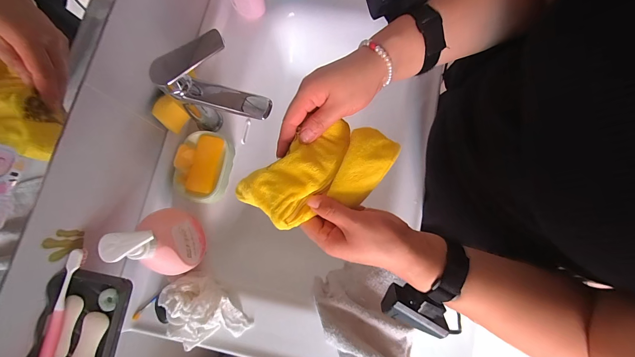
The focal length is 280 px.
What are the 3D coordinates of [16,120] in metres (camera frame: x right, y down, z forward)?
(-0.337, -0.065, 0.316)

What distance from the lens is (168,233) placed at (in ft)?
1.377

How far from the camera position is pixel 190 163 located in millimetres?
533

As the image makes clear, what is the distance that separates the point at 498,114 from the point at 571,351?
25.4cm

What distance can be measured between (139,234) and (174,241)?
0.333 ft

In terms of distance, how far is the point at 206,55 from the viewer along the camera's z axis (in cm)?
38.8

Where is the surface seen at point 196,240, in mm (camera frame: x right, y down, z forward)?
(-210, 108, 489)

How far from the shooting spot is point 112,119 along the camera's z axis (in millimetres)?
418

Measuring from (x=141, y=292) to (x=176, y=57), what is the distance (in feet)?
1.339

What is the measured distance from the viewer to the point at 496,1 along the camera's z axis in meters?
0.303

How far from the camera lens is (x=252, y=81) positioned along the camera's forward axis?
665 mm

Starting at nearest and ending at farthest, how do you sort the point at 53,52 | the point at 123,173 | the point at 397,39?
the point at 397,39
the point at 53,52
the point at 123,173

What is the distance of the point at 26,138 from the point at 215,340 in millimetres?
407

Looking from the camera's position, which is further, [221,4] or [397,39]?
[221,4]

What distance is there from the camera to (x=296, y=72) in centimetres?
69.1

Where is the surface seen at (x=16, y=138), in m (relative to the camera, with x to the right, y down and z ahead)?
(-0.338, -0.045, 0.317)

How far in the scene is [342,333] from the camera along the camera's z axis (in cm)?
46.4

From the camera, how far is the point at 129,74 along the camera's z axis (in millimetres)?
482

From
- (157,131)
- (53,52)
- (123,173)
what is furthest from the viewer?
(157,131)

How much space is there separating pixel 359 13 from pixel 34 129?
614 mm

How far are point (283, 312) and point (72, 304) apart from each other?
310 mm

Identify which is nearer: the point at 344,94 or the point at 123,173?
the point at 344,94

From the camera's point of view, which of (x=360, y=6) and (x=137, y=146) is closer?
(x=137, y=146)
